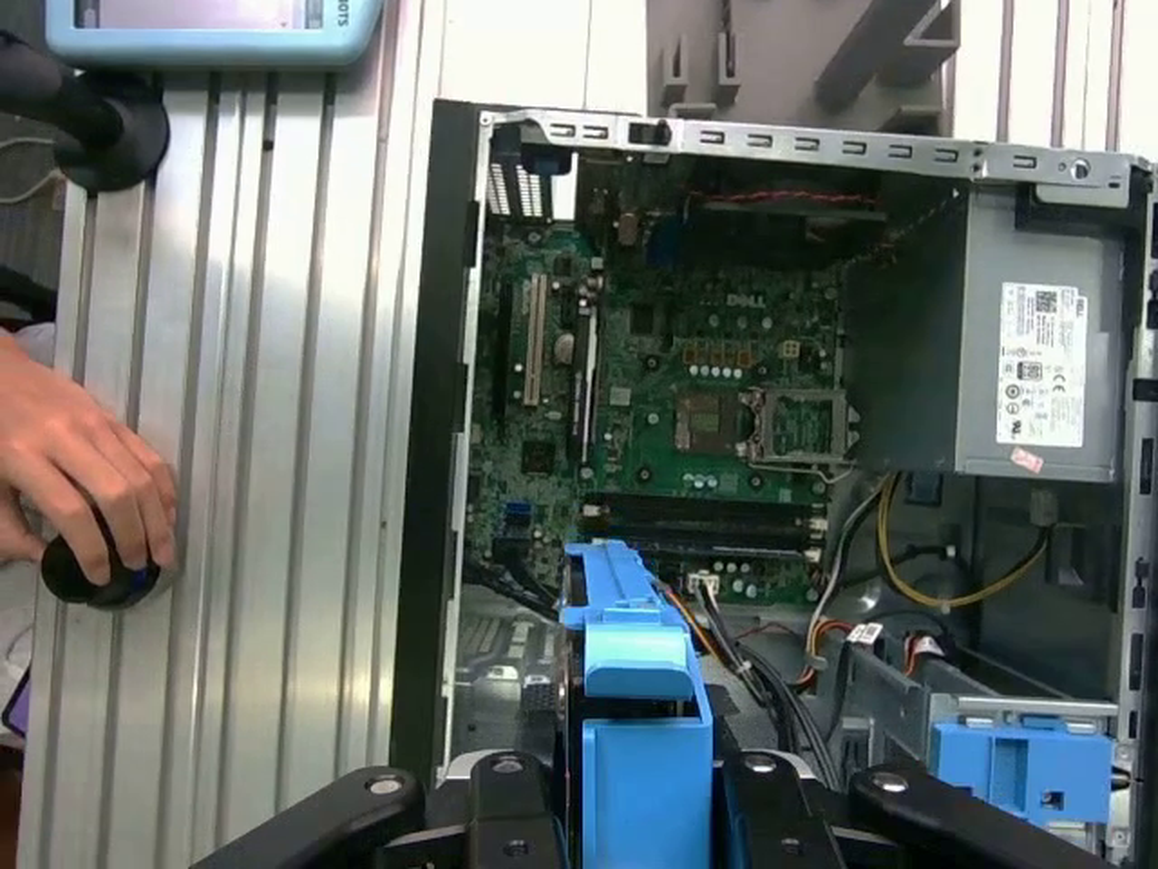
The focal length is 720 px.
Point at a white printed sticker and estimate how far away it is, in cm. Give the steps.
Location: (1043, 317)
Edge pixels: (1039, 444), (1045, 285)
Span in the image = sqrt((1045 - 1039)^2 + (444 - 285)^2) = 159 px
Actual span: about 7.7 cm
Depth = focal length * actual span / span in the image = 720 * 7.7 / 159 = 34.9 cm
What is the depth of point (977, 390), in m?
0.342
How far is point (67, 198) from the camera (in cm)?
49.9
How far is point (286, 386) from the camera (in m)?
0.496
